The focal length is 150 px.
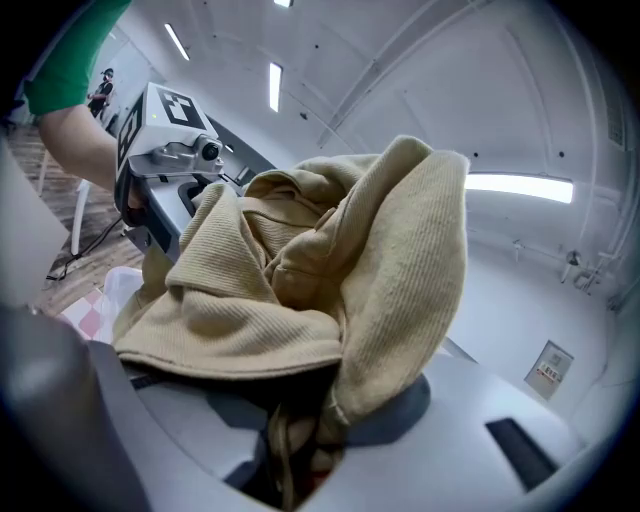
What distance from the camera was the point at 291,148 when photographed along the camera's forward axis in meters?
3.459

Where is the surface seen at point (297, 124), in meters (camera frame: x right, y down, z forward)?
(-0.587, -3.619, 3.221)

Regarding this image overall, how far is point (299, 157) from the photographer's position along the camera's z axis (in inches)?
141.11

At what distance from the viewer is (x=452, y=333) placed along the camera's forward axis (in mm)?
1613

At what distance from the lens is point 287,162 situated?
3.574 metres

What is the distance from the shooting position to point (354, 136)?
2.522 metres

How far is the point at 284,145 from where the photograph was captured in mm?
3394

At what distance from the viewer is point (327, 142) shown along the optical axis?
3.262m

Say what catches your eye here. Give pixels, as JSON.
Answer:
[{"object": "tan garment", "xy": [400, 300]}]

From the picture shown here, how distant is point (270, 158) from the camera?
344.1 centimetres
